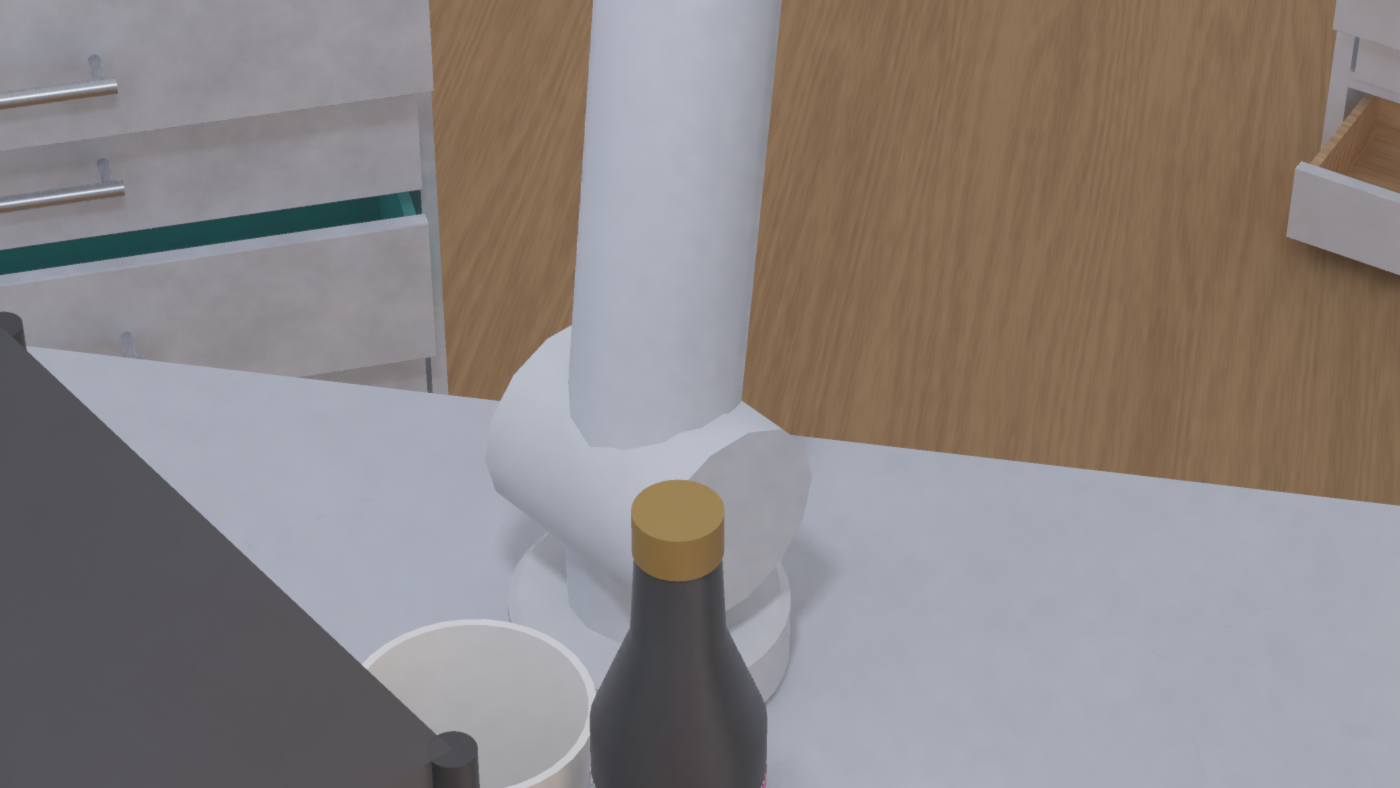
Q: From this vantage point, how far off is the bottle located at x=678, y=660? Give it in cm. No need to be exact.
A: 116 cm
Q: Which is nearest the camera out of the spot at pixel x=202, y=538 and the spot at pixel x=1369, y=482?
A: the spot at pixel x=202, y=538
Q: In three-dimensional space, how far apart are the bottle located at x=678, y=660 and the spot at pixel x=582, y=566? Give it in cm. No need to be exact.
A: 21 cm
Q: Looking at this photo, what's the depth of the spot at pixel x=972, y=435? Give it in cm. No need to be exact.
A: 281 cm
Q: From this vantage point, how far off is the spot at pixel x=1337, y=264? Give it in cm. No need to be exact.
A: 298 cm
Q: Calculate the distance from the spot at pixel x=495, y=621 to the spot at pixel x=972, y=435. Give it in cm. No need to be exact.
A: 156 cm
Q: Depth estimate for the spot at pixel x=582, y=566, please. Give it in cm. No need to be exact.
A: 136 cm
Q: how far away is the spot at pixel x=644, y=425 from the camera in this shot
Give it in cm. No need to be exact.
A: 131 cm
